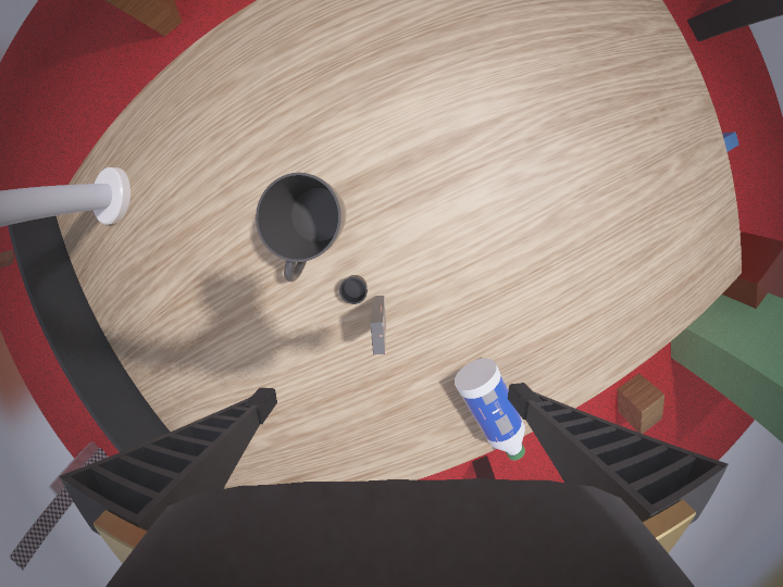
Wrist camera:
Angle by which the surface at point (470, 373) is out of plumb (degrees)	0 deg
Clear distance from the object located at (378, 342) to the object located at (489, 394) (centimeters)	11.7 cm
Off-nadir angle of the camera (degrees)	16 deg
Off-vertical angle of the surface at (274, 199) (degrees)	4 deg
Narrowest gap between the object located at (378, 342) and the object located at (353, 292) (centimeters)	1.0 cm
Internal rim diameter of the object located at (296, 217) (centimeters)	7.7 cm
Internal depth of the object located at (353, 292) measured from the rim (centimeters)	1.5 cm
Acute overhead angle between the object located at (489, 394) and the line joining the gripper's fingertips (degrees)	61 deg
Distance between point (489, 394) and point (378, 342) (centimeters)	16.2 cm
